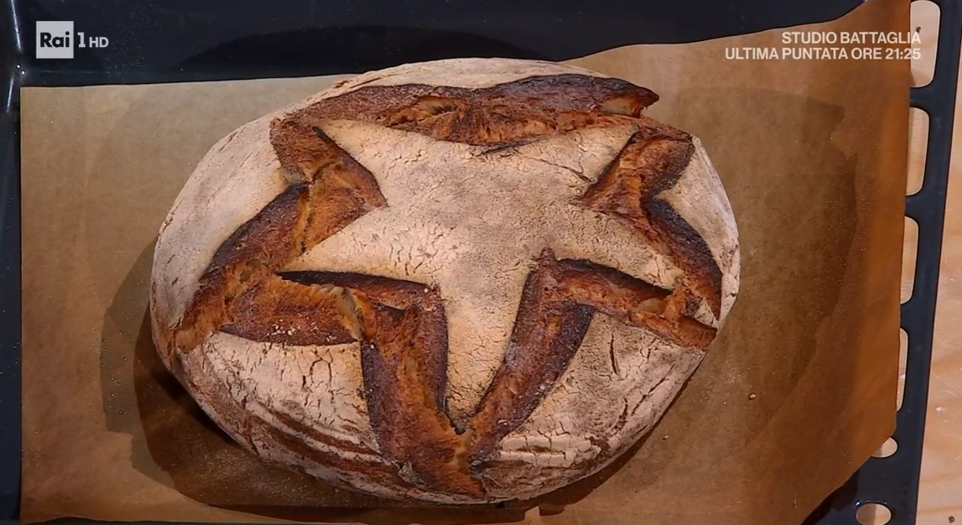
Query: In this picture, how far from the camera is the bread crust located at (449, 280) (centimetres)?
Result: 49.8
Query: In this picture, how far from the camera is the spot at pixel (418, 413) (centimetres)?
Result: 50.2
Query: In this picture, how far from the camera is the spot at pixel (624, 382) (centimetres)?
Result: 51.1
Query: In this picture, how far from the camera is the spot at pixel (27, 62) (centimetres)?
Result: 63.2
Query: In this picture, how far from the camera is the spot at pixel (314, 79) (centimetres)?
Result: 62.9
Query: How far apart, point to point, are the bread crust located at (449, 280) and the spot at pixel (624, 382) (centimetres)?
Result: 9.5
